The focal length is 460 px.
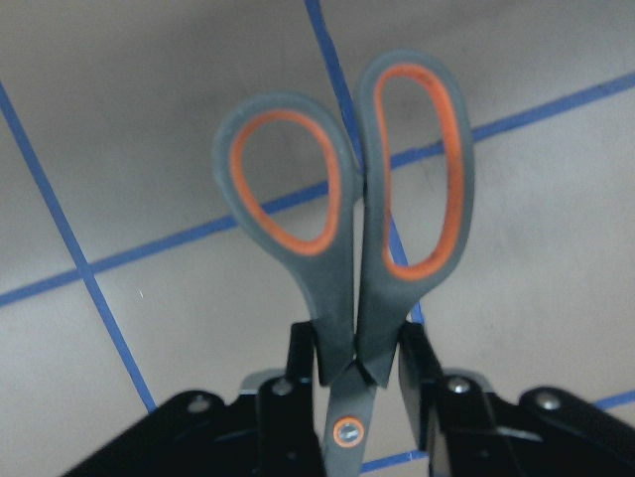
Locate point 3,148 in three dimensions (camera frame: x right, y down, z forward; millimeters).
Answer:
(-224, -62, 321)

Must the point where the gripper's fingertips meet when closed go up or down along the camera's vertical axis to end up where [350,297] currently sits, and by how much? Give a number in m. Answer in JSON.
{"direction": "up", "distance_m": 0.020}

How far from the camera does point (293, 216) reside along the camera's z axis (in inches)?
12.85

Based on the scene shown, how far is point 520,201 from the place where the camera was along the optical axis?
1.044 feet

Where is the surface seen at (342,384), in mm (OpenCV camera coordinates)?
(6, 48, 152)

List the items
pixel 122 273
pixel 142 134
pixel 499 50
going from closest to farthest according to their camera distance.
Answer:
pixel 499 50 < pixel 142 134 < pixel 122 273

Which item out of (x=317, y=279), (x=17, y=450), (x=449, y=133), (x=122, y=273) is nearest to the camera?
(x=317, y=279)

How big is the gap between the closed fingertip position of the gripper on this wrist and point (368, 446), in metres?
0.250

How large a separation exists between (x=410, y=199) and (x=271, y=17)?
14.8cm

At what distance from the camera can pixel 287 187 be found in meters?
0.322

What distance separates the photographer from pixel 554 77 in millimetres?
297

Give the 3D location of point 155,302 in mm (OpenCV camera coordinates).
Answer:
(-127, 49, 346)

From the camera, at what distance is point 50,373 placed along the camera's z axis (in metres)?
0.366

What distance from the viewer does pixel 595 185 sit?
314 millimetres

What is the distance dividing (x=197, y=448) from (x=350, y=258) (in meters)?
0.069

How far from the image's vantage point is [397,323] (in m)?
0.149

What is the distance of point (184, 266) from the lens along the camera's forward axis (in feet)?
1.110

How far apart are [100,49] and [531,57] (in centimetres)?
27.8

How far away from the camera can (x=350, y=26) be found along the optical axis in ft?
0.963

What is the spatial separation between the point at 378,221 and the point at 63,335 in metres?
0.315

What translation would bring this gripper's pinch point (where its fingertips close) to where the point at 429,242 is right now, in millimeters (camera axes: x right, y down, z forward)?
(62, -35, 169)

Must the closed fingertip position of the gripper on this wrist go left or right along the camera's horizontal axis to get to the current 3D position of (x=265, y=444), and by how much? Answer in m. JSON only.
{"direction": "left", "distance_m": 0.023}

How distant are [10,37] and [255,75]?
16.2 cm

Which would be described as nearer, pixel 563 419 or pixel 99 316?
pixel 563 419

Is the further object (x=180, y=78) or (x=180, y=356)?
(x=180, y=356)

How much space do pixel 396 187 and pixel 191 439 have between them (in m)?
0.246
